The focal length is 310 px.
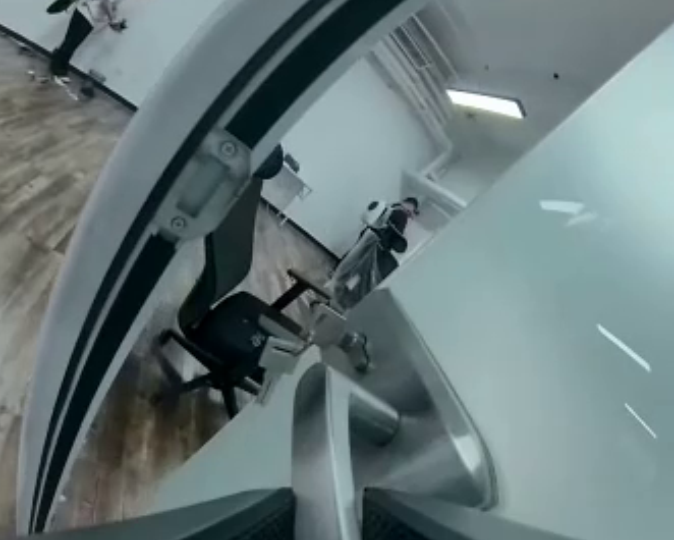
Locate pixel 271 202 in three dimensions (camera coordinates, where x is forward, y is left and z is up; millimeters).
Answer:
(4508, 939, 996)

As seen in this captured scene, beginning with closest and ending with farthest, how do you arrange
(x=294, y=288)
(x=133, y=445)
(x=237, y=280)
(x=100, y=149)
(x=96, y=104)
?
(x=133, y=445)
(x=237, y=280)
(x=294, y=288)
(x=100, y=149)
(x=96, y=104)

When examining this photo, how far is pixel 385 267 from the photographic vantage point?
288.9cm

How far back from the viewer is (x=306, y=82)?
0.538 feet

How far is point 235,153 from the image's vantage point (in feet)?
0.553

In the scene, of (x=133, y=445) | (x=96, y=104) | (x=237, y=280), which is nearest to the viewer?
(x=133, y=445)

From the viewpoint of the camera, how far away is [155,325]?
1.348 m

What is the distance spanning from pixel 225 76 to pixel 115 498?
3.607 ft

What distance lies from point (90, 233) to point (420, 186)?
195.15 inches

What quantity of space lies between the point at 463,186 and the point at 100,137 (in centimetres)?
452.4

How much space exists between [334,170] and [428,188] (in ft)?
4.577

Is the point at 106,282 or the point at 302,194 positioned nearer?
the point at 106,282

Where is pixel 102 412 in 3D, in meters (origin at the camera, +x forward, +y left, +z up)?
(0.824, 0.817, -0.453)

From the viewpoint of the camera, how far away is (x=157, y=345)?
1265mm

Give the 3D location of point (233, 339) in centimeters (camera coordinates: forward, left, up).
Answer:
(104.1, 37.2, -23.8)

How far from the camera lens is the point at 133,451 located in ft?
2.639

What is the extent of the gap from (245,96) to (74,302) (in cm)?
17.1

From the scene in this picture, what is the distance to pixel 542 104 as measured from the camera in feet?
9.834

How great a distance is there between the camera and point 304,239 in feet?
15.790

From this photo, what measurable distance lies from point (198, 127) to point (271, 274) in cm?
287.5

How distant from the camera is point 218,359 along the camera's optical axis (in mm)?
1042

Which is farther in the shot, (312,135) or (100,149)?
(312,135)

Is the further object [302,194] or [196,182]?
[302,194]
